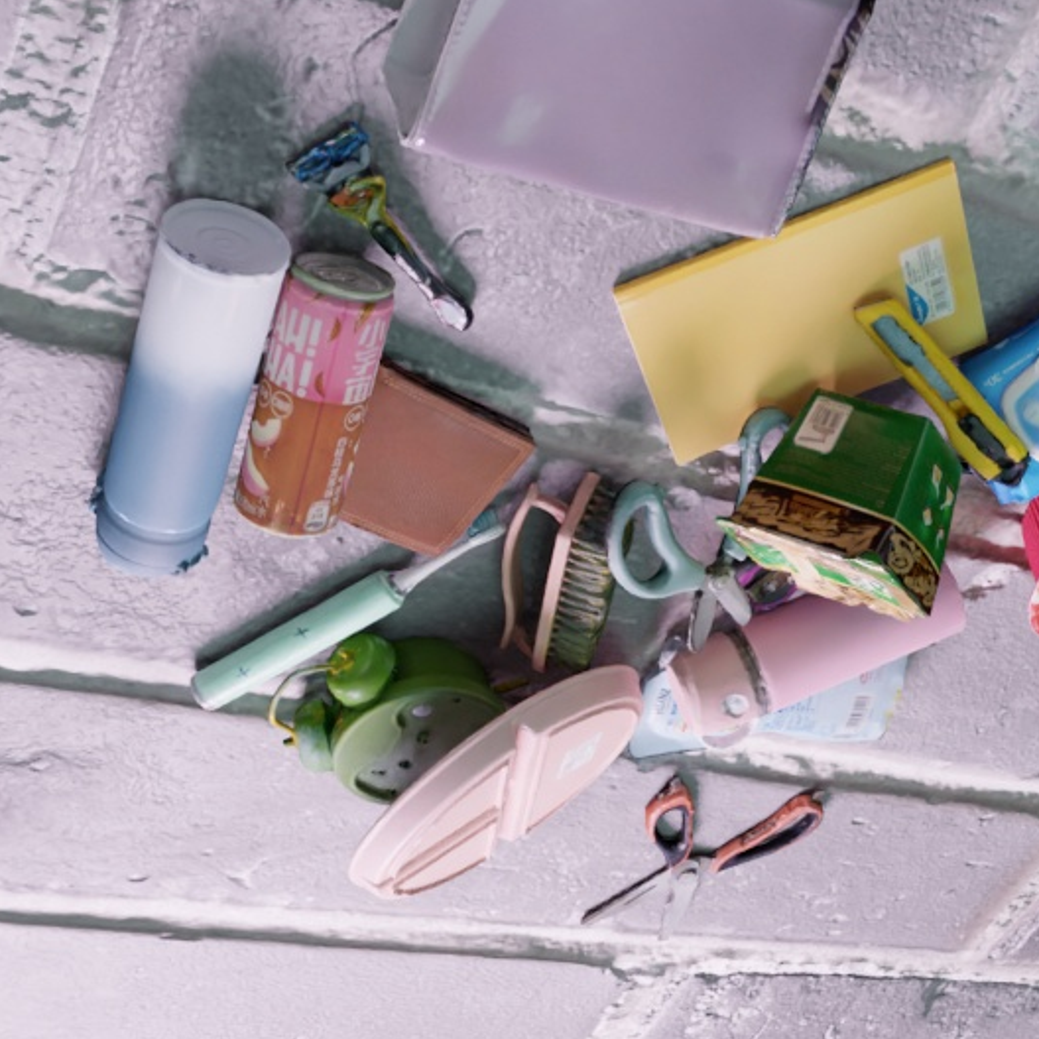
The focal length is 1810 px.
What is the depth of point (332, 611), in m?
1.099
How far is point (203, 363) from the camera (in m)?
0.911
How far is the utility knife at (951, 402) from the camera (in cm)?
107.2
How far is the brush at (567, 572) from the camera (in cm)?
112.7
